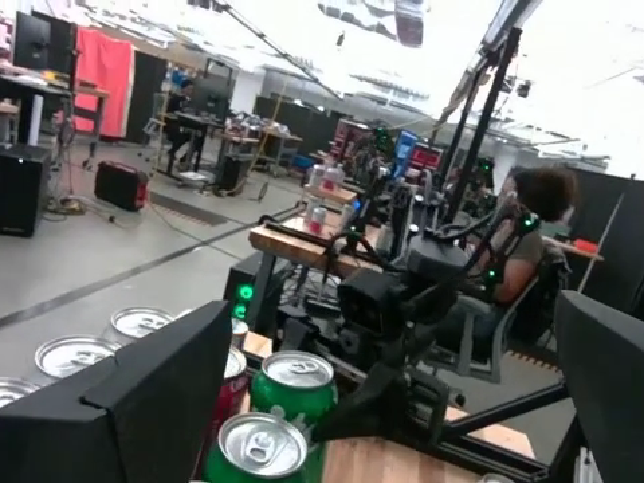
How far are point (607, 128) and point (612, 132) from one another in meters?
0.066

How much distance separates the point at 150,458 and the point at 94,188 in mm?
4929

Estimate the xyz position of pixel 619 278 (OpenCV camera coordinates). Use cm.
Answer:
(243.1, 30.2, 346.3)

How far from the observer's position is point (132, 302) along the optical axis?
8.840 ft

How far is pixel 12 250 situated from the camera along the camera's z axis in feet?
9.485

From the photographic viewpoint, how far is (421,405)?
0.347 m

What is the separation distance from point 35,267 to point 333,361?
2992 mm

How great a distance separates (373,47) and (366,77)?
33.8 cm

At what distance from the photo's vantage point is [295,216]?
2286 millimetres

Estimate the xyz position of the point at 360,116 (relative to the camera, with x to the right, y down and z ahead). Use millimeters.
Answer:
(480, -1565, 5428)

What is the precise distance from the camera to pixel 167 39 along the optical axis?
557.7cm

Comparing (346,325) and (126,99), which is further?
(126,99)

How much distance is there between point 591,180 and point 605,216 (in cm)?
37.5

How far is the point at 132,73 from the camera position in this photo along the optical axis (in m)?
5.542

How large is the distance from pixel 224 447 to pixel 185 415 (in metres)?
0.195

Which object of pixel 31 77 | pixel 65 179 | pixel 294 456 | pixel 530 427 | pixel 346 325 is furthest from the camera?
pixel 65 179

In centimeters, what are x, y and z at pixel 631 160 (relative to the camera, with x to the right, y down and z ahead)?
(303.7, -79.8, 415.9)

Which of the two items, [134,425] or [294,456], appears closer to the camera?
[134,425]

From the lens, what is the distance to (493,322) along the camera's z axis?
1936mm

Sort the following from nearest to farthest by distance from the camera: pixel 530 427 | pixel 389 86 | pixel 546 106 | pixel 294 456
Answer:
pixel 294 456 < pixel 530 427 < pixel 546 106 < pixel 389 86

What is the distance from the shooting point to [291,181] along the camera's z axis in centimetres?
589.4

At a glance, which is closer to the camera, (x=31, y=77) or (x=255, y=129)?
(x=31, y=77)

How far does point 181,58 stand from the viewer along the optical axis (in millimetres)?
5640
